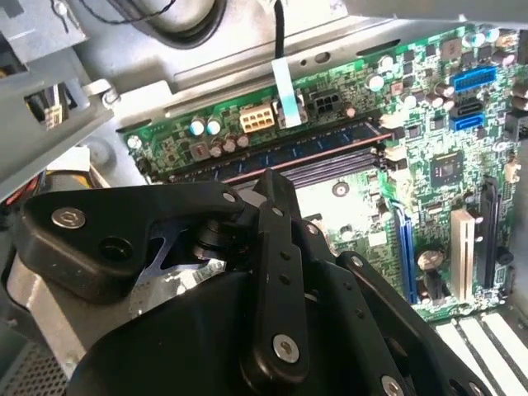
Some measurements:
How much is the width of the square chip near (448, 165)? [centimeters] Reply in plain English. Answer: To grasp the square chip near (448, 165), the gripper must open about 2.2 cm.
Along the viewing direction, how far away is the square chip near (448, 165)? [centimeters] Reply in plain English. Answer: The distance from the camera to the square chip near (448, 165) is 21.6 cm.
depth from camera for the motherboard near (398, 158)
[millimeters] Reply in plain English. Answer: The z-distance from the camera to the motherboard near (398, 158) is 194 mm.
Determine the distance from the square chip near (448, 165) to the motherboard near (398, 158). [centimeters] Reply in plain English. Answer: The square chip near (448, 165) and the motherboard near (398, 158) sit about 4.9 cm from each other.
